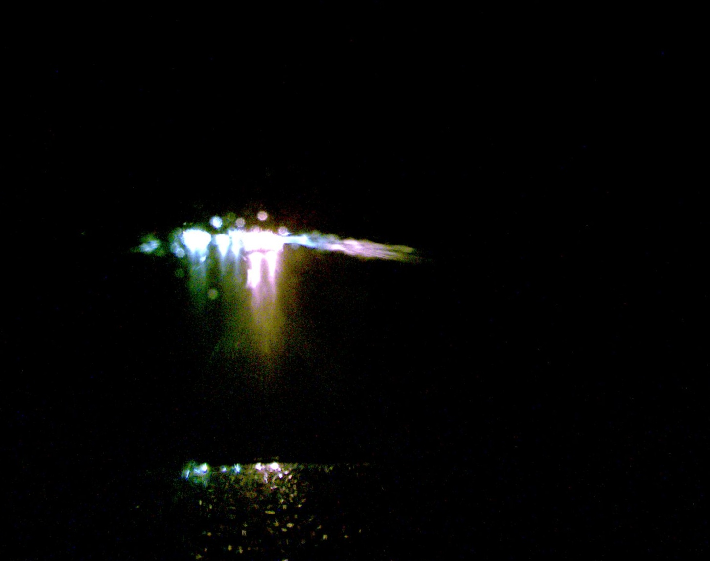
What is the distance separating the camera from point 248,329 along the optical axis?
25.0 ft

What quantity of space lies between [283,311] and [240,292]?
3.36 m

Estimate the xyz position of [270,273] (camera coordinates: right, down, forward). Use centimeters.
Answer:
(-320, -24, 1690)

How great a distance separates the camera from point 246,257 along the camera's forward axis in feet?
84.9

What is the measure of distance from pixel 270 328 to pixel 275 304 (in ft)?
8.07

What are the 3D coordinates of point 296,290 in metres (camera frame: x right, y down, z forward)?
(-1.61, 0.29, 12.39)

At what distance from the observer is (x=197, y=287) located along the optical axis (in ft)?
42.9

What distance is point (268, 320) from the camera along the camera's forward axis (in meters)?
8.21

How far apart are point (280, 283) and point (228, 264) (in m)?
9.20

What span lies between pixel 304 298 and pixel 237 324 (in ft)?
10.1

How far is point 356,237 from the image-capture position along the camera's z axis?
133 ft

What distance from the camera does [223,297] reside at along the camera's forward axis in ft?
36.6

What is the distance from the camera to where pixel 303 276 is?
16.2 metres

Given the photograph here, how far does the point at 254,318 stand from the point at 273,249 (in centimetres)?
2556

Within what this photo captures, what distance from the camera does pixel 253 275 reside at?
1628 centimetres

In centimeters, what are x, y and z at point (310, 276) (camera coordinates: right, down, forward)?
(-157, -14, 1589)

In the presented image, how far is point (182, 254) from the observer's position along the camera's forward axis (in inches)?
1282

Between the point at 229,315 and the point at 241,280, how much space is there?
610 centimetres
